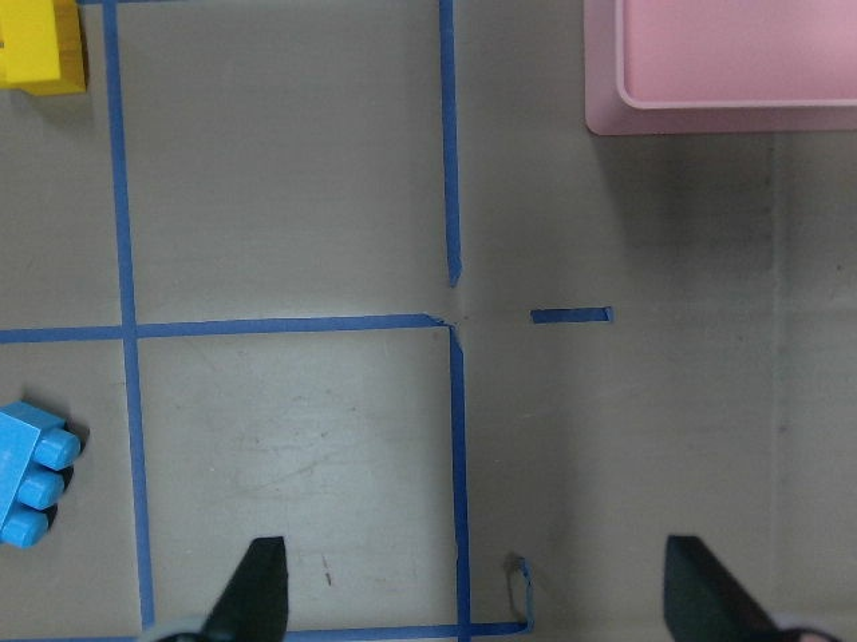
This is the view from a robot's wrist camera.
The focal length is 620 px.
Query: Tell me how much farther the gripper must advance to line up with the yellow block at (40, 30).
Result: The yellow block at (40, 30) is 27.6 cm ahead.
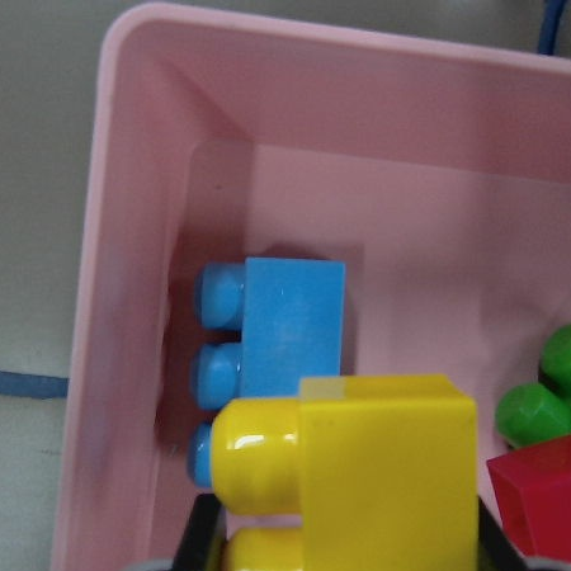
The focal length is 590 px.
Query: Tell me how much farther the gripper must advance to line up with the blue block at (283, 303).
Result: The blue block at (283, 303) is 7.4 cm ahead.
